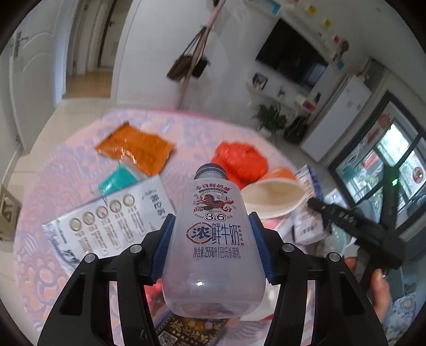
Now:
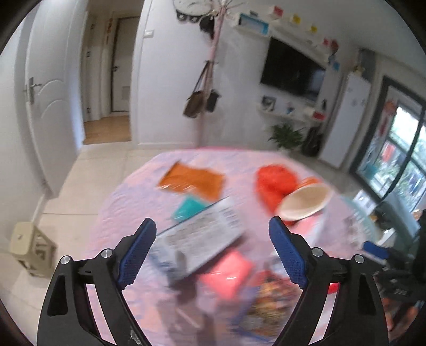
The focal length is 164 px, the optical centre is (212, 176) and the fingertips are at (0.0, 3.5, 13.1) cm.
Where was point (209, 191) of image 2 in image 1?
[152, 162]
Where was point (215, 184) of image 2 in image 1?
[161, 154]
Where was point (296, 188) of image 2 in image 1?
[263, 178]
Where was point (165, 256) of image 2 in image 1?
[67, 243]
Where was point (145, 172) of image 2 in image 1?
[89, 132]
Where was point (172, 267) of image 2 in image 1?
[76, 257]
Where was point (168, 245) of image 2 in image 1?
[72, 230]
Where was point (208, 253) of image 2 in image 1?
[118, 247]
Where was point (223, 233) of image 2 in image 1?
[142, 224]
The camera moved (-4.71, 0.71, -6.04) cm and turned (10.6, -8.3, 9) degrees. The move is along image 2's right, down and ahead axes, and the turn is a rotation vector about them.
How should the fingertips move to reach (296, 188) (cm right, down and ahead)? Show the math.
Same point in image 1: (263, 178)
Lens distortion: too large to triangulate
Depth ≈ 28.7 cm
Right of the camera ≈ 16.2 cm
Down from the camera ≈ 2.4 cm
Offset = (right, down, depth) - fingertips = (16.2, 2.4, 28.7) - (0.0, 3.5, 13.1) = (16.2, -1.1, 15.6) cm
Between the fingers? no
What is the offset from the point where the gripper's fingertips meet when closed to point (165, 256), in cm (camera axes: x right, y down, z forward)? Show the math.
Same point in image 1: (67, 243)
Lens distortion: too large to triangulate
Depth ≈ 15.1 cm
Right of the camera ≈ -4.9 cm
Down from the camera ≈ 8.3 cm
Offset = (right, down, depth) - fingertips = (-4.9, 8.3, 15.1) - (0.0, 3.5, 13.1) = (-4.9, 4.8, 2.0) cm
Between the fingers? no
